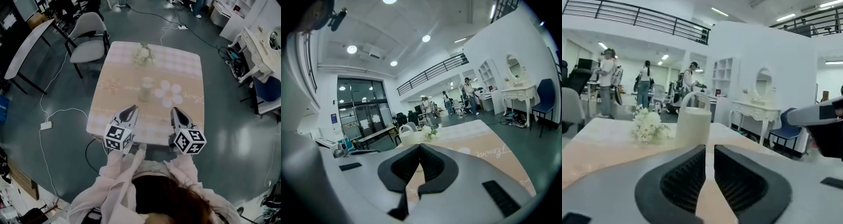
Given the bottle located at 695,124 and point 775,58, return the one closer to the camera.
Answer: the bottle located at 695,124
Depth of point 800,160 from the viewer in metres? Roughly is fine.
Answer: 1.7 meters
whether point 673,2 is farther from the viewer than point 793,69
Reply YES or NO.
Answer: YES
